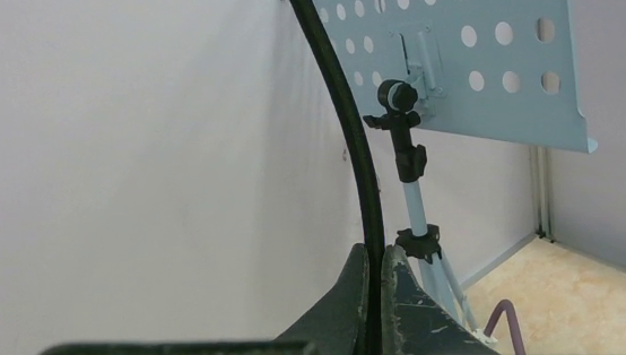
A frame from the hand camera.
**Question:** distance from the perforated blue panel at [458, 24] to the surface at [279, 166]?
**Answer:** 14.0 in

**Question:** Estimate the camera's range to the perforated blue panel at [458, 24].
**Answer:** 17.4 in

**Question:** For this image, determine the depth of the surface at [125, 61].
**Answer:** 23.4 in

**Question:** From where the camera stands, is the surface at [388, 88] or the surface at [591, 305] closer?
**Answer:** The surface at [388, 88]

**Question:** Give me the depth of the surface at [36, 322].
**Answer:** 24.1 in

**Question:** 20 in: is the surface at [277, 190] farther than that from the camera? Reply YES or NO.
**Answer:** YES

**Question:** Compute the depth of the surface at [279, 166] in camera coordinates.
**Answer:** 28.4 in

